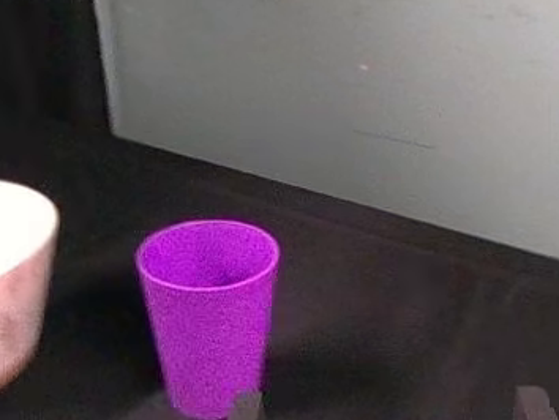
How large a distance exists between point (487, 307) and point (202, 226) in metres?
0.201

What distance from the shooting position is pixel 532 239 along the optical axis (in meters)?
0.765

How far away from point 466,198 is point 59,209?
0.502m

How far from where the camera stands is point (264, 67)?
0.881 m

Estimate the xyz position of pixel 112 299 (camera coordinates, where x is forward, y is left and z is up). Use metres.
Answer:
(0.412, 0.105, -0.056)

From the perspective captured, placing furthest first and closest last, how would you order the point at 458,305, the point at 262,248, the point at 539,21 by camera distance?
the point at 539,21, the point at 458,305, the point at 262,248

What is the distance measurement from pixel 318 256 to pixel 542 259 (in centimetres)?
16.9

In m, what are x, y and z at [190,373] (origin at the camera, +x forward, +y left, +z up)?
(0.299, 0.041, -0.076)

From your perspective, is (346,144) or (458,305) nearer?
(458,305)

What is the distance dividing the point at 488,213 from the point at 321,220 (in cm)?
37.2

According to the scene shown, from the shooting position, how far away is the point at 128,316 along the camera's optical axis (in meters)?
0.395

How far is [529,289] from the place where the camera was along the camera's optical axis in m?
0.421

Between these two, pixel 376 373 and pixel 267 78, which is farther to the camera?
pixel 267 78

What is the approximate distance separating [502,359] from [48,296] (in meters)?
0.285

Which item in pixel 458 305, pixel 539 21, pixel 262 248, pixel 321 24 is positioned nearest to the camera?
pixel 262 248

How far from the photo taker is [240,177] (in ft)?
1.839

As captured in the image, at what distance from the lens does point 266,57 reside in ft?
2.867

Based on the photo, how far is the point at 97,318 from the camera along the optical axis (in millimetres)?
394

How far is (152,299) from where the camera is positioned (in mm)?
286

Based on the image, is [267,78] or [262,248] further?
[267,78]

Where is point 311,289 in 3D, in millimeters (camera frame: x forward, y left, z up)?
(424, -23, -54)

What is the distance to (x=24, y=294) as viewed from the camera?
1.021 feet

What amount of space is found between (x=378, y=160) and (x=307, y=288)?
1.468 ft
